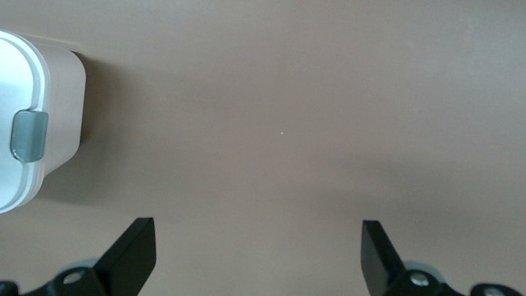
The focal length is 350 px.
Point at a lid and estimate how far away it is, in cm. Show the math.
Location: (20, 70)
Edge pixels: (20, 37), (20, 203)
Apparent size = 203 - 37 = 166 px
Physical size ~ 21.8 cm
Distance from the camera = focal length * physical size / apparent size = 350 * 21.8 / 166 = 46.0 cm
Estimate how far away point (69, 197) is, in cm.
60.6
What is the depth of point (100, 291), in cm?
10.6
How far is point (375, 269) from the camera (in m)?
0.126
